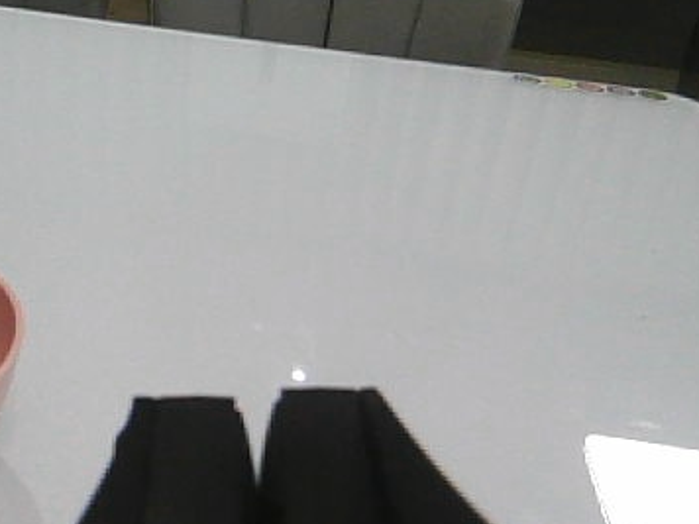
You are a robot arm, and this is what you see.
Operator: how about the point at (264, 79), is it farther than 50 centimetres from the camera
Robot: Yes.
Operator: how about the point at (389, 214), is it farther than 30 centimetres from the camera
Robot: Yes.
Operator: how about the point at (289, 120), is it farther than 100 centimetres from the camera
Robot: No.
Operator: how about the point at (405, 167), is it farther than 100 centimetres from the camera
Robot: No.
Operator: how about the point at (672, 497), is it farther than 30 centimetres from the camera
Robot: Yes.
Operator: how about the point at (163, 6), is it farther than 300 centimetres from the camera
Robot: No.
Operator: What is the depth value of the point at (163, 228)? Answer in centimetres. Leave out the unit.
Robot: 54.1
